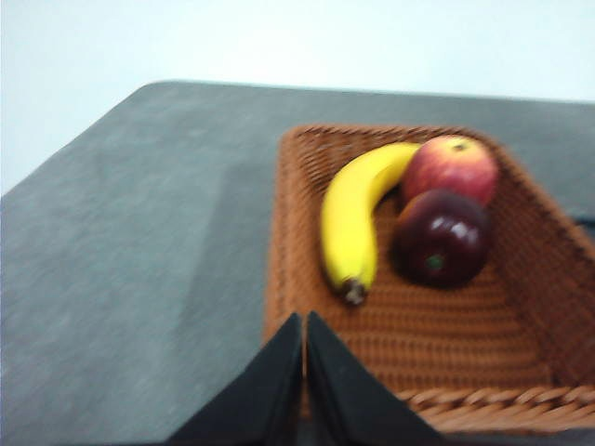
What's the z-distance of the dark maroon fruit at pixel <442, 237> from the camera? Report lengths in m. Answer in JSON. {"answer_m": 0.267}
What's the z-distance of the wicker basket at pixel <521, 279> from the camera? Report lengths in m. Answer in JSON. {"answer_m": 0.283}
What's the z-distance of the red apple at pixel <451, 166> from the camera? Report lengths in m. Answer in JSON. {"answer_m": 0.310}
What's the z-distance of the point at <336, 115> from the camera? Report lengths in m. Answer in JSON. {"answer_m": 0.591}
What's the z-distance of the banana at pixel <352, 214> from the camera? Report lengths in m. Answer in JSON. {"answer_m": 0.291}
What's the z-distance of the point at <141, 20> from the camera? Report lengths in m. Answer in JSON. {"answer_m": 0.632}
